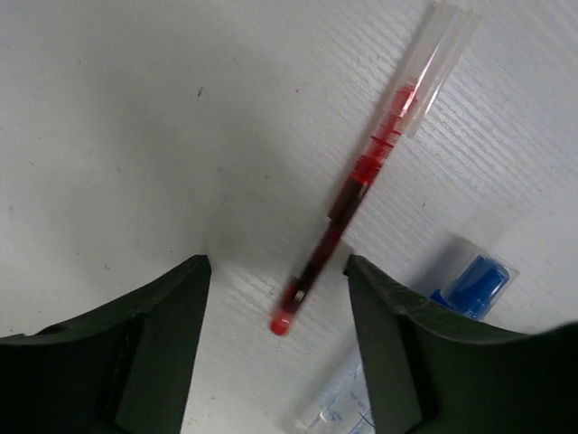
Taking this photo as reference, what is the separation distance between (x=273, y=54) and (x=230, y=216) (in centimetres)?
6.2

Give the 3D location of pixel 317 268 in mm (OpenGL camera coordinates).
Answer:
(11, -19, -150)

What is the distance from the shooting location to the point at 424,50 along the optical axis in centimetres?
12.1

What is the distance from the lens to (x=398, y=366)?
8.2 centimetres

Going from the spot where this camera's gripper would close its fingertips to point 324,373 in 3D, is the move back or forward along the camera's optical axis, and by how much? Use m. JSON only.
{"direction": "forward", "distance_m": 0.020}

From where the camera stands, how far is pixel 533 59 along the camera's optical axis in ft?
0.399

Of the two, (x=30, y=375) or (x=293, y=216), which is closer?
(x=30, y=375)

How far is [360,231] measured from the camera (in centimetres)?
14.4

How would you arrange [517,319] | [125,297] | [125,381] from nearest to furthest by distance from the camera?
[125,381]
[125,297]
[517,319]

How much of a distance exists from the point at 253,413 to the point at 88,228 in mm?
119

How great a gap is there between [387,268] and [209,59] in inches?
4.21

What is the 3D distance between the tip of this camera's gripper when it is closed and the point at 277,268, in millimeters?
4

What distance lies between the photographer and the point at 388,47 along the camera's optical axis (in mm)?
121

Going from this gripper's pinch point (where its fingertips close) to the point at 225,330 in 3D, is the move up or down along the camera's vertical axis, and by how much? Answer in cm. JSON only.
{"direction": "down", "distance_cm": 3.3}

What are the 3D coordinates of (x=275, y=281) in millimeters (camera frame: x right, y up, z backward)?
(-7, -25, -152)

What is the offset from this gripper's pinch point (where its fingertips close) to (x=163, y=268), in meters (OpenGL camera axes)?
(-0.049, -0.003, -0.001)

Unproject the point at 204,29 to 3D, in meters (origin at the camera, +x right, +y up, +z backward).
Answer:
(-0.030, 0.066, -0.119)

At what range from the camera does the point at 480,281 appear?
132mm

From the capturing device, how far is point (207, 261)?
145mm

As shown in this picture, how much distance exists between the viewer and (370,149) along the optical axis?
133mm

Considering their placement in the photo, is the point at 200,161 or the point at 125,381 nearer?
the point at 125,381

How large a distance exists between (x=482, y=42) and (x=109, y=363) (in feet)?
0.474

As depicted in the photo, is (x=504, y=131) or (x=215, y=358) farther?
(x=215, y=358)

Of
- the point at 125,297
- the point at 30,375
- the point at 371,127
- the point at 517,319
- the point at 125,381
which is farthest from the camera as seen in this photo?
the point at 517,319

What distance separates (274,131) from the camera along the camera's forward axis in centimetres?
13.1

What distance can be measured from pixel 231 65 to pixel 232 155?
32 mm
